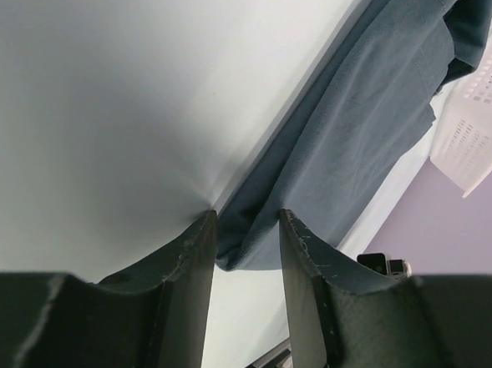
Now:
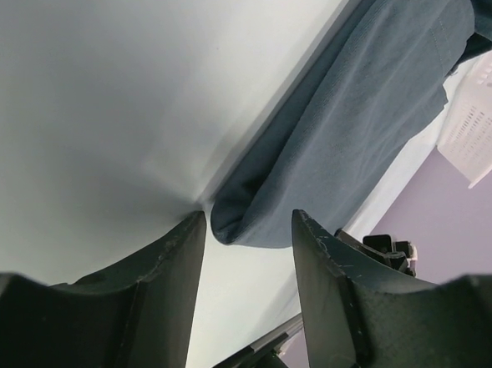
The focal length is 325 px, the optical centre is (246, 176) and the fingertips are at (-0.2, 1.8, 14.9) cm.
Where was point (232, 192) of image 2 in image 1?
[231, 219]
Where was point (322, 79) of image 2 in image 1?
[312, 111]
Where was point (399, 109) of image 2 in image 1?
[388, 131]
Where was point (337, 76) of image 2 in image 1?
[326, 109]
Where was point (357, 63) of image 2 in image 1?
[345, 95]
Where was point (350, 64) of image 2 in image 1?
[338, 97]
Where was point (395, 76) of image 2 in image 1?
[381, 103]
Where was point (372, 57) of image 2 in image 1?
[359, 88]
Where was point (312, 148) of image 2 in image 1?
[306, 175]
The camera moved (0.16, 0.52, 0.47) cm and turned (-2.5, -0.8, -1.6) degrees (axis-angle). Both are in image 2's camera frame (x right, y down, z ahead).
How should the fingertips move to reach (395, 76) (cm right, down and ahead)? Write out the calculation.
Same point in image 1: (381, 103)
Lens distortion: too large to triangulate
Depth by eye ≈ 18.6 cm
Right of the camera = (x − centre x) × depth ÷ focal length = (395 − 246) × 18.6 ÷ 325 = 8.5 cm
Down from the camera = (y − centre y) × depth ÷ focal length = (76 − 176) × 18.6 ÷ 325 = -5.7 cm
Offset = (right, down, depth) − fingertips = (8.5, -5.7, 18.6) − (-0.2, 1.8, 14.9) = (8.7, -7.5, 3.7) cm
If I closed now, would that point be between the fingertips? no
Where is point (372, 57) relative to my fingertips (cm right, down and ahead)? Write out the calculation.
Same point in image 1: (359, 88)
Lens distortion: small, but there's too little parallax to triangulate reliably
Depth by eye ≈ 15.3 cm
Right of the camera = (x − centre x) × depth ÷ focal length = (372 − 246) × 15.3 ÷ 325 = 5.9 cm
Down from the camera = (y − centre y) × depth ÷ focal length = (57 − 176) × 15.3 ÷ 325 = -5.6 cm
Offset = (right, down, depth) − fingertips = (5.9, -5.6, 15.3) − (-0.2, 1.8, 14.9) = (6.1, -7.4, 0.4) cm
If I closed now, would that point be between the fingertips? no
